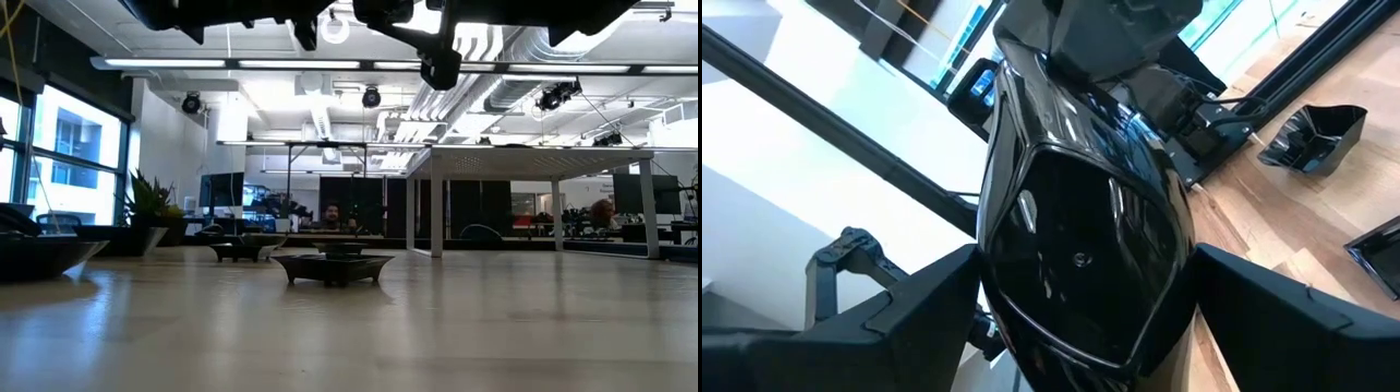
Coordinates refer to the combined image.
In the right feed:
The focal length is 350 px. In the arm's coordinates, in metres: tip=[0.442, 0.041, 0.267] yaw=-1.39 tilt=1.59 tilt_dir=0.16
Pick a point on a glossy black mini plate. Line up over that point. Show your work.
Glossy black mini plate: pixel (1078, 217)
Spot straight below the gripper: (1091, 256)
Error right in the image ≈ 0.011 m (measured in the arm's xy plane; from this camera angle, the point appears left of the landing spot)
Error up in the image ≈ -0.015 m (measured in the arm's xy plane; from this camera angle, the point appears above the landing spot)
Image right, in the arm's axes = (cos(yaw), sin(yaw)) = (cos(-1.39), sin(-1.39)) = (0.180, -0.984)
Image up, in the arm's axes = (-sin(yaw), cos(yaw)) = (0.984, 0.180)
Move = error right · image right + error up · image up = 0.011 · (0.180, -0.984) + (-0.015) · (0.984, 0.180) = (-0.013, -0.014) m
New position = tip + move = (0.442, 0.041) + (-0.013, -0.014) = (0.429, 0.027) m
Length of the move = √((-0.013)² + (-0.014)²) = 0.019 m
Lined up before moving (within 0.02 m)? 0.019 < 0.02, so yes
